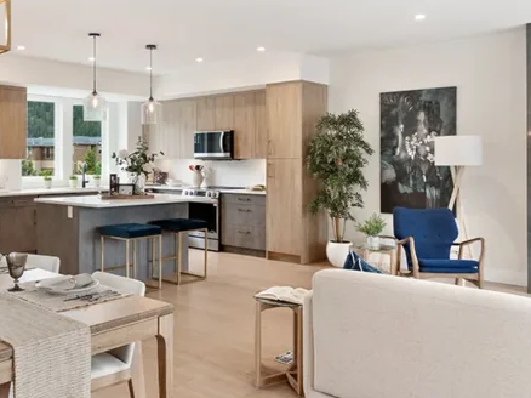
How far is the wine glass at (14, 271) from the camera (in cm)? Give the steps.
Edge pixels: (20, 252), (12, 290)
Actual span ≈ 16.8 cm
Apparent span = √((20 - 12)² + (290 - 252)²) = 39 px
Focal length ≈ 560 px
Distance = focal length · actual span / apparent span = 560 · 16.8 / 39 = 241.2 cm
